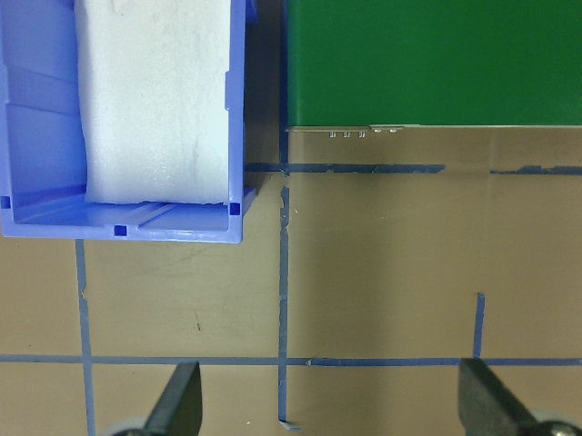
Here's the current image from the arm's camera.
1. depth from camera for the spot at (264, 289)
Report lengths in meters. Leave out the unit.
0.514
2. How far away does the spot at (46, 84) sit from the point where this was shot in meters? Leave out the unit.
0.401
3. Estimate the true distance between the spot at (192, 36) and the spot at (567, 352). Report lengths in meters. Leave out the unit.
0.587
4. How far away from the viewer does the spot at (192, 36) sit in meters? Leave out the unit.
0.431
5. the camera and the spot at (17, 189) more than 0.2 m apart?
Yep
